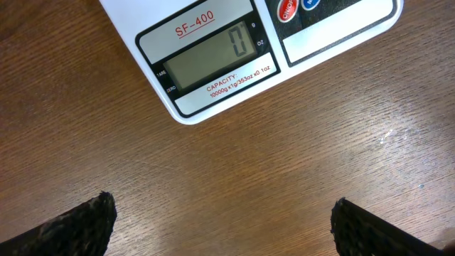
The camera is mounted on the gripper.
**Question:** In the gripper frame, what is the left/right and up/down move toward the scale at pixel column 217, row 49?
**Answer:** 0.006 meters left; 0.054 meters up

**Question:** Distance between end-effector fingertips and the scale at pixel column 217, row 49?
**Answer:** roughly 0.088 meters

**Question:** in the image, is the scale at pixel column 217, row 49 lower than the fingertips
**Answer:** no

